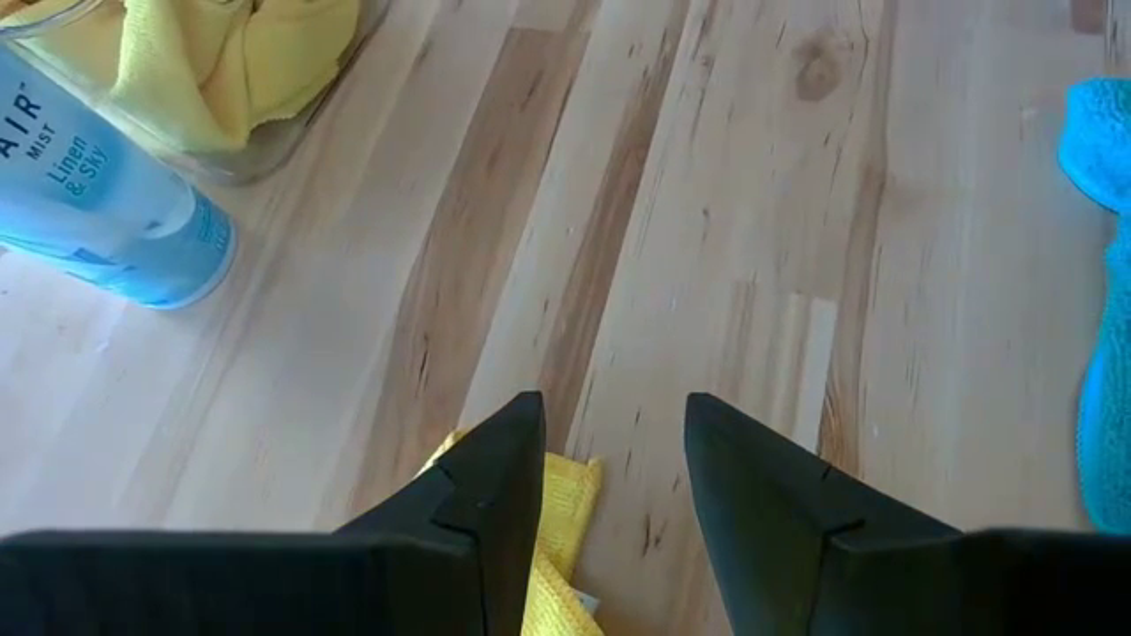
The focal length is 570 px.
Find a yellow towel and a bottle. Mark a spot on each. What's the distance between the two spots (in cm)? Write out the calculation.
Yellow towel: at (209, 68), depth ~ 24.5 cm
Bottle: at (103, 212), depth ~ 21.0 cm
Offset in the image plane ~ 7.2 cm
Depth offset = 24.5 - 21.0 = 3.5 cm
Straight-line distance = sqrt(offset in the image plane**2 + depth offset**2) = sqrt(7.2**2 + 3.5**2) = 8.0 cm
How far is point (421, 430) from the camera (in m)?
0.228
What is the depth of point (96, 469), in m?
0.243
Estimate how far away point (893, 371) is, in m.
0.210
